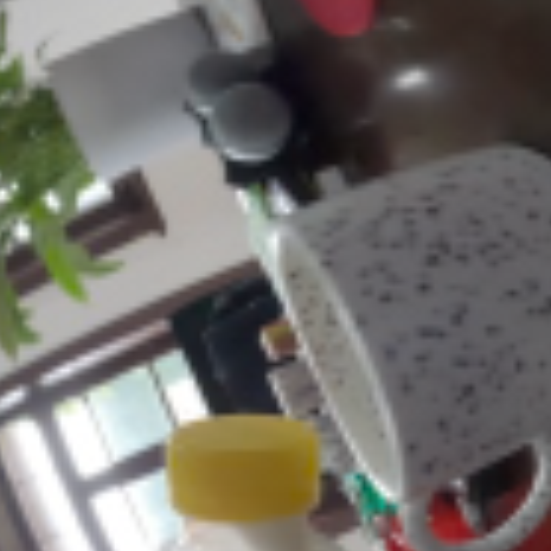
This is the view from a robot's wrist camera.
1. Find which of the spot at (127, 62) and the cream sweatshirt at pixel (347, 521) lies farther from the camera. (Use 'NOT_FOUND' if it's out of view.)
NOT_FOUND
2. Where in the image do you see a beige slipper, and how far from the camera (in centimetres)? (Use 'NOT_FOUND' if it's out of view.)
NOT_FOUND
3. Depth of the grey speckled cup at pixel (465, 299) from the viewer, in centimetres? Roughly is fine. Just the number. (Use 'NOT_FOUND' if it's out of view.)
12
